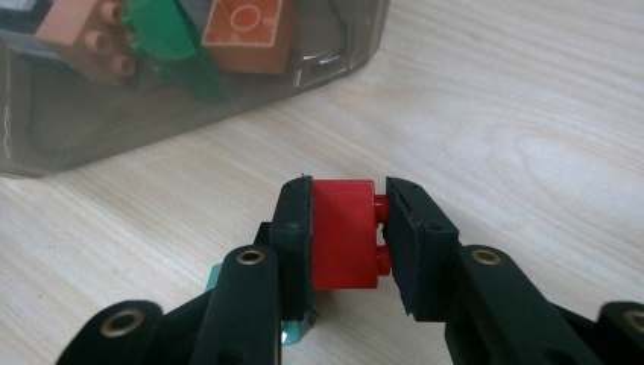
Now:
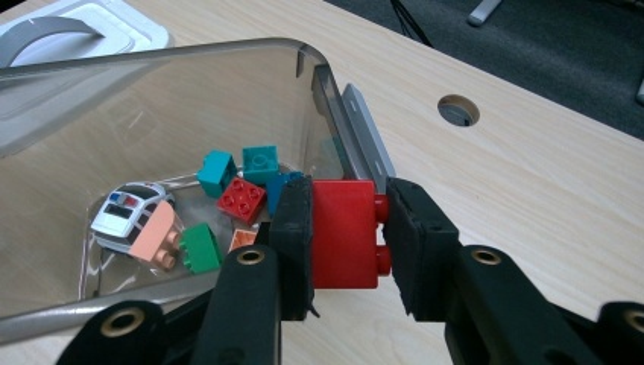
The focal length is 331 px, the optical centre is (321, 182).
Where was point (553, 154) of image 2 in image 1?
out of view
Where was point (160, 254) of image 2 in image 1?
[90, 37]
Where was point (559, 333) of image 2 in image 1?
on the gripper
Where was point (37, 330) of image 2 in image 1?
out of view
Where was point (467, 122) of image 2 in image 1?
out of view
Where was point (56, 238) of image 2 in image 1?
out of view
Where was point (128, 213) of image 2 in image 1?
out of view
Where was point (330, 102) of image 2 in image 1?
out of view
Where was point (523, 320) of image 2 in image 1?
on the gripper
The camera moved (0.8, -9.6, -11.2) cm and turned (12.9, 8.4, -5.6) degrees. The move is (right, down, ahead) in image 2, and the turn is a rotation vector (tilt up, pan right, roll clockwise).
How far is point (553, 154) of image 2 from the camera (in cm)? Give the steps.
Same point in image 1: out of view, so can't triangulate
Depth ~ 36.5 cm
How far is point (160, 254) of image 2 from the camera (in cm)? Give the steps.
Same point in image 1: (90, 37)
Lens distortion: small
Without the rotation = (90, 37) rotated by (-12.9, -8.4, 5.6) degrees = (46, 84)
Shift in y = 84 - 254 = -170 px
Pixels from centre = 84 - 182 = -98 px
Depth = (focal length * move down - pixels from centre * move ahead) / shift = (331 * (-9.6) - (-98) * (-11.2)) / (-170) = (-3177.6 - 1097.6) / (-170) = -4275.2 / (-170) = 25.1 cm
